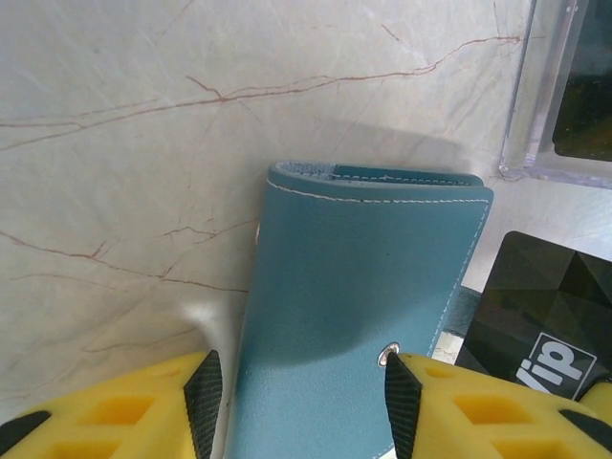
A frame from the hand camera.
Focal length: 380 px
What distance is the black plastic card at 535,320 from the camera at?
I'd estimate 0.117 m.
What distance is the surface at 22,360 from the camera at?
I'd estimate 0.073 m.
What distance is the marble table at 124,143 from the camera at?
I'd estimate 0.068 m.
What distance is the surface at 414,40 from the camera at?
I'd estimate 0.093 m.
